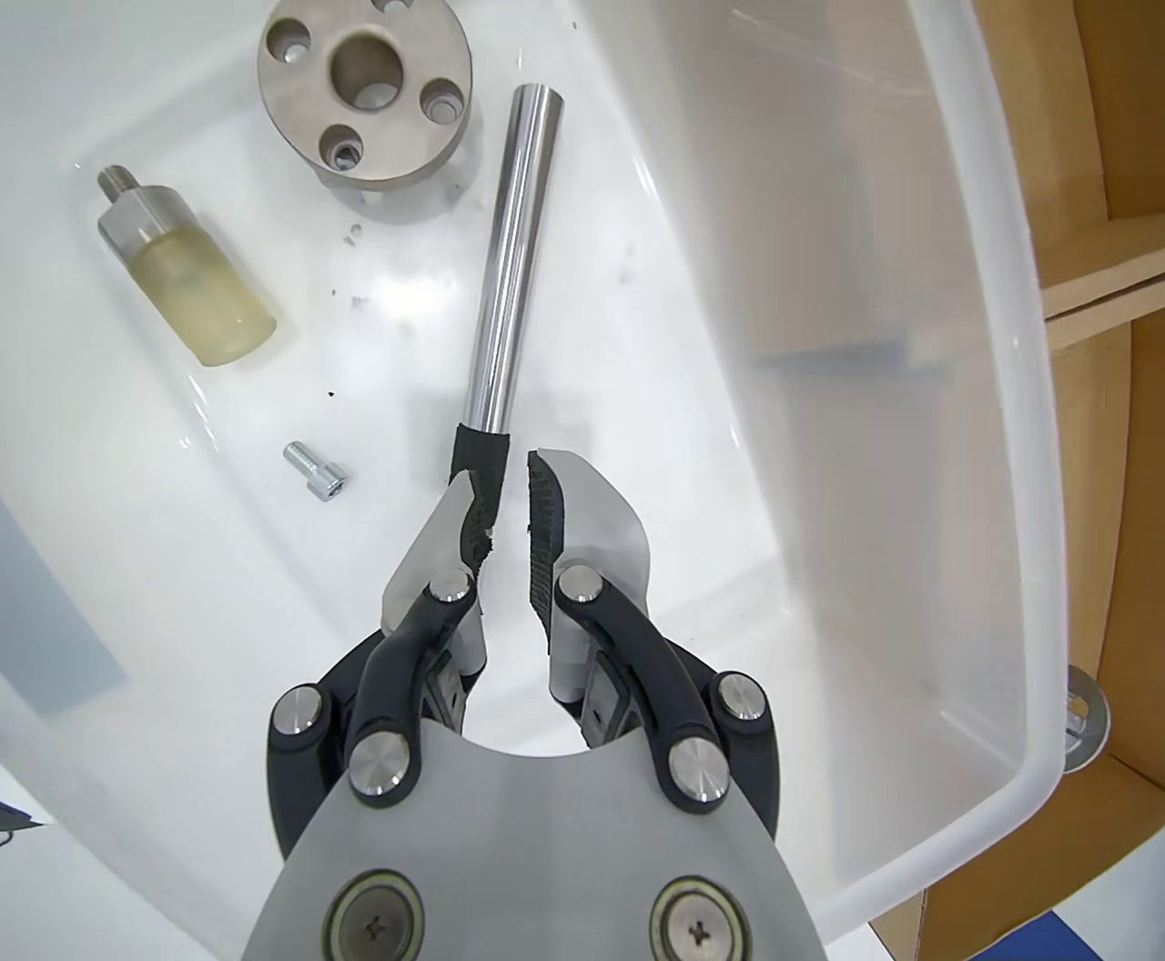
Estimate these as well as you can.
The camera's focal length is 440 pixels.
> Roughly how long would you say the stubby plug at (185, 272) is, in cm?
6.4 centimeters.
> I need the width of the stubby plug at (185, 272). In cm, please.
2.5 centimeters.
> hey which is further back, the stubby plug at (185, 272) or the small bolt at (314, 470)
The small bolt.
